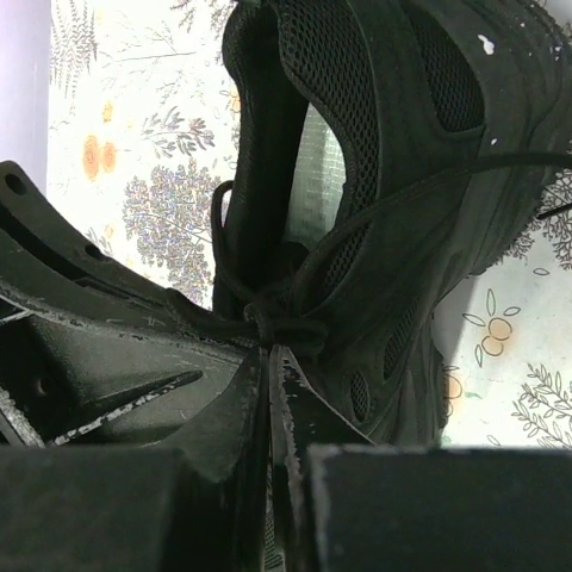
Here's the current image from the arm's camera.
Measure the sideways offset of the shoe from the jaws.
4.6 cm right
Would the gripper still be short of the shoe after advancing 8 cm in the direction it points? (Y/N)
N
